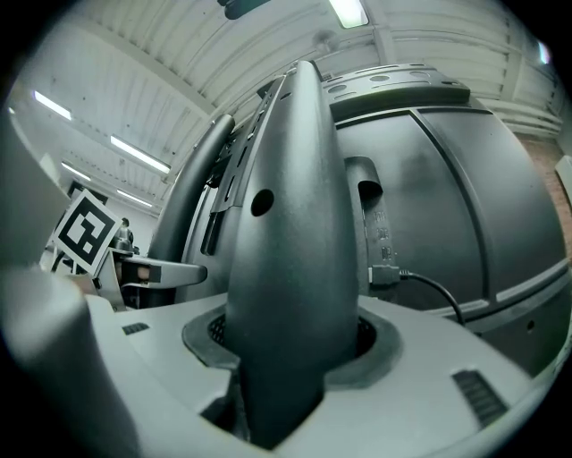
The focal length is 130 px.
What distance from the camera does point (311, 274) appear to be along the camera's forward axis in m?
0.057

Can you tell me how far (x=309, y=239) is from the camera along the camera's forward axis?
6.2 cm

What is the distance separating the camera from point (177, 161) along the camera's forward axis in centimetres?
197.3

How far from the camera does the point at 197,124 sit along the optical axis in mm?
1374

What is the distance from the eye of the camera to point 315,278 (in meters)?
0.056

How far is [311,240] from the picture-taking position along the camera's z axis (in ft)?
0.202

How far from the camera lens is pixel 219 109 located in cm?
115.3

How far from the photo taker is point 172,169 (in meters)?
2.164

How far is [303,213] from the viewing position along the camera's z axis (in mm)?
65
